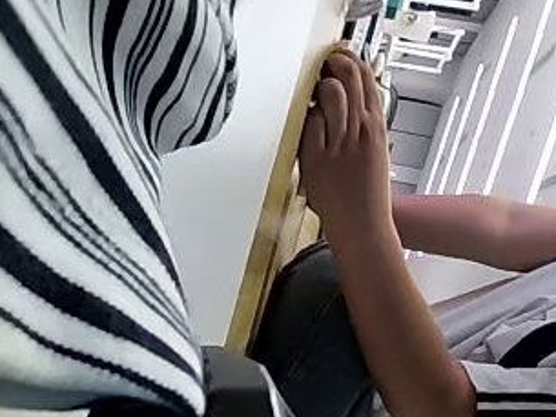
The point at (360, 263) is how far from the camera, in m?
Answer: ~0.584 m
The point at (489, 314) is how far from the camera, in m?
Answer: ~0.828 m
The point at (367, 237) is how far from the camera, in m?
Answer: ~0.577 m
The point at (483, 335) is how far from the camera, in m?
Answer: ~0.791 m
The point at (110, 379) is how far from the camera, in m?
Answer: ~0.061 m
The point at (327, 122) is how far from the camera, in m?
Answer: ~0.549 m
